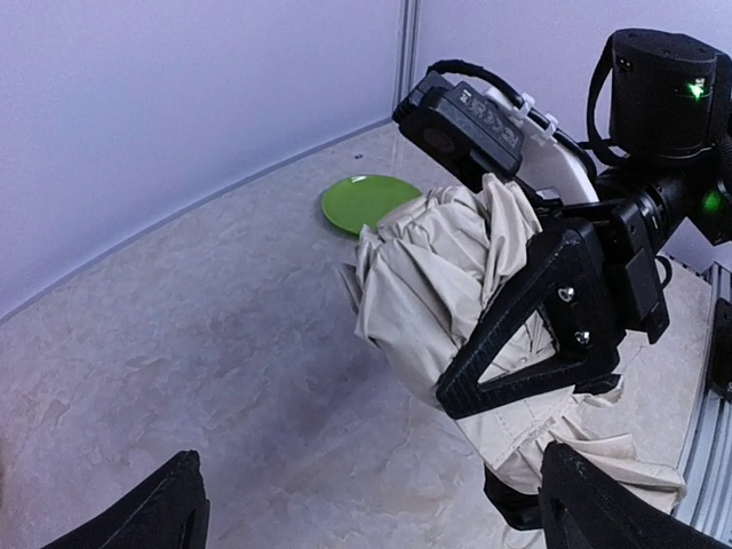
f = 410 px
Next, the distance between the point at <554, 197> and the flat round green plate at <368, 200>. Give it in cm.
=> approximately 42.2 cm
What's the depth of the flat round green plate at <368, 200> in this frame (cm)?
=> approximately 58.4 cm
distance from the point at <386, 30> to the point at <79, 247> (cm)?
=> approximately 68.5 cm
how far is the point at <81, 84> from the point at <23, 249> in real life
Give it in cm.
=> approximately 23.7 cm
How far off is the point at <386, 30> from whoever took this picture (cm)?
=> approximately 71.6 cm
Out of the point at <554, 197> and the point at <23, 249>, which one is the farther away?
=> the point at <23, 249>
